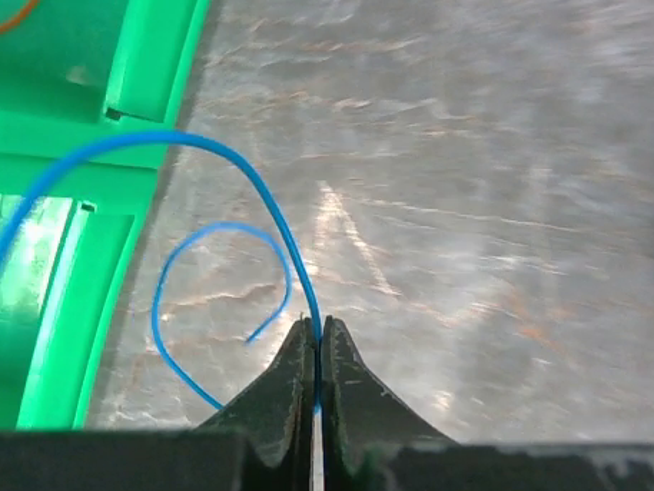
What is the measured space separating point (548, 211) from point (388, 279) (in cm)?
8.3

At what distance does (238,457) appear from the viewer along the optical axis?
34 millimetres

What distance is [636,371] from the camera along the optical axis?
30.7 cm

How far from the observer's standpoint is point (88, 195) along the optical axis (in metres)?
0.165

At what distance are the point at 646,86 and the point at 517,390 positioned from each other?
15.9cm

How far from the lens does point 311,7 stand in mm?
213

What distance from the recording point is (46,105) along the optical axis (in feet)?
0.523

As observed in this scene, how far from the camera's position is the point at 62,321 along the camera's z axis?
183 millimetres

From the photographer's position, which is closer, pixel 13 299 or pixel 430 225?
pixel 13 299

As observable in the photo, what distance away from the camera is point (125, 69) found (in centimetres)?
16.2

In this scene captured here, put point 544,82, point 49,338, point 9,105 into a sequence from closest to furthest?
1. point 9,105
2. point 49,338
3. point 544,82

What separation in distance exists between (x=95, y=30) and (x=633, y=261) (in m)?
0.265

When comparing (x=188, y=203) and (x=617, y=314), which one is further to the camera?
(x=617, y=314)

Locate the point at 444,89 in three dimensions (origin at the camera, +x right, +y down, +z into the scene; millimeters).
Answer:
(49, -65, 234)

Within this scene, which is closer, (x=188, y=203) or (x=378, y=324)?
(x=188, y=203)

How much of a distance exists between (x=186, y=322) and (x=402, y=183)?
0.361ft

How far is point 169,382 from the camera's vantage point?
0.246 metres

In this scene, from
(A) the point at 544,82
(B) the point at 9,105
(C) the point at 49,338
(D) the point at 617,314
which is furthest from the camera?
(D) the point at 617,314

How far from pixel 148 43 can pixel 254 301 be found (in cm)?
11.6

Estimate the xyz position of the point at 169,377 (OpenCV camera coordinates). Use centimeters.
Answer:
(-6.9, 5.8, 24.5)

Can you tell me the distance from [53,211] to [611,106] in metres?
0.241

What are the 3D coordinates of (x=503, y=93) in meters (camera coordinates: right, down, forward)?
(0.075, -0.065, 0.240)

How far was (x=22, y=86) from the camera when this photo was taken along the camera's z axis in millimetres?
182
